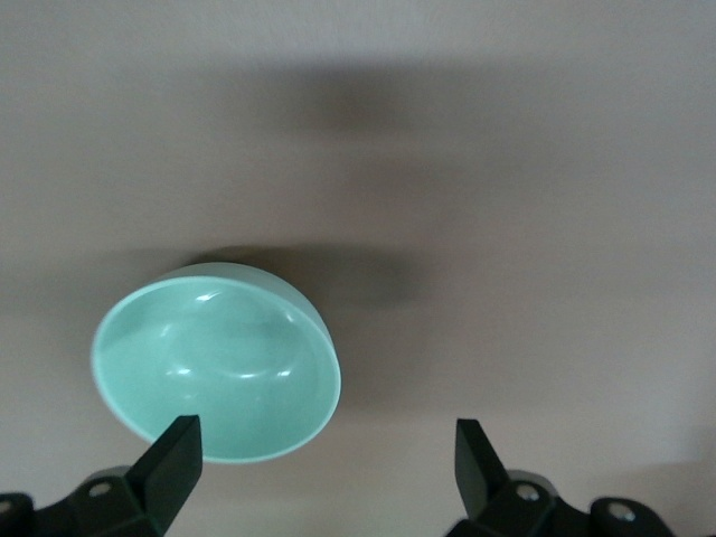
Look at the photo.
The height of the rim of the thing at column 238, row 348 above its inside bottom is 47 mm.
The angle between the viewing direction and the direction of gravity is 28 degrees.
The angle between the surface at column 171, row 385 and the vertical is 35 degrees.
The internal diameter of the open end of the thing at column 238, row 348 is 129 mm.
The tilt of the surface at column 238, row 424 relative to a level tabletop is 61 degrees.
